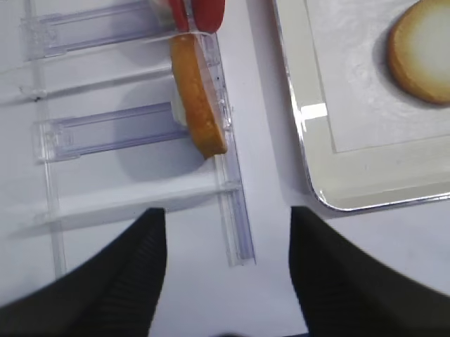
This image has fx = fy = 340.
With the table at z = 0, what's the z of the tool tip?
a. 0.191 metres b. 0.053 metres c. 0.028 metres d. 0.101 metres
a

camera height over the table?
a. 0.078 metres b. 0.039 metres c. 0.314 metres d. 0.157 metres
c

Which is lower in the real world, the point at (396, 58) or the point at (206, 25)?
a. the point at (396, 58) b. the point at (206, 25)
a

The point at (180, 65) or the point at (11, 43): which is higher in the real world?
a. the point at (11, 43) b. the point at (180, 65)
b

